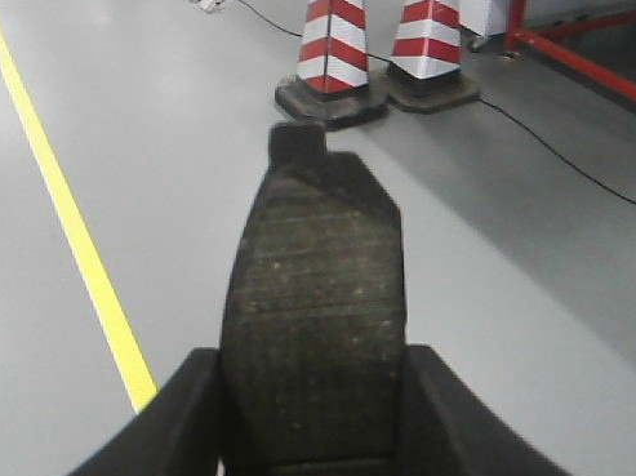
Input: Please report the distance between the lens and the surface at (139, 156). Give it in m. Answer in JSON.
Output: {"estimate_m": 2.053}
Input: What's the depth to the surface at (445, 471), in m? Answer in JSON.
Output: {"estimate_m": 0.092}
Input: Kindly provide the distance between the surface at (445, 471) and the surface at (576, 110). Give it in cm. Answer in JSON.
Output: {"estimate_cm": 254.5}
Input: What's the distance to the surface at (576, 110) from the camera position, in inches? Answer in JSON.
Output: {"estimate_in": 94.4}
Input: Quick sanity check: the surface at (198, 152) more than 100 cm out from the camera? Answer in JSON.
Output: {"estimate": true}
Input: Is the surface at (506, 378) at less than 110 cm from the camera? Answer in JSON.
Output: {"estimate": false}
